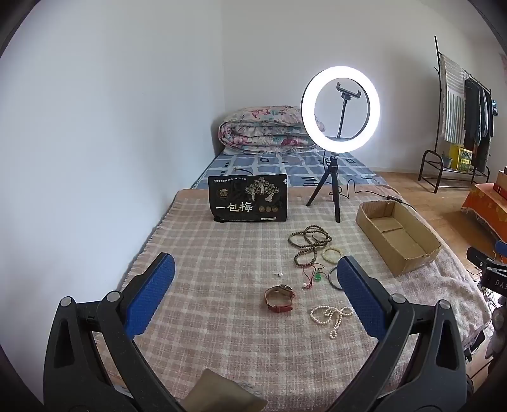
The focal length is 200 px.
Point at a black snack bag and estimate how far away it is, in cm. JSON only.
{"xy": [249, 198], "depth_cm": 58.2}
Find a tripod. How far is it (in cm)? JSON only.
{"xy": [336, 190], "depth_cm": 57.8}
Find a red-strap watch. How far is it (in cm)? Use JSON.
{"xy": [279, 298], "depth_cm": 35.8}
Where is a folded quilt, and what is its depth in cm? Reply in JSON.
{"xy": [266, 130], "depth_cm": 128.3}
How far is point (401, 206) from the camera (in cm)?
50.5
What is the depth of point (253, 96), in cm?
158.6
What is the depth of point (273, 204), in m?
0.577
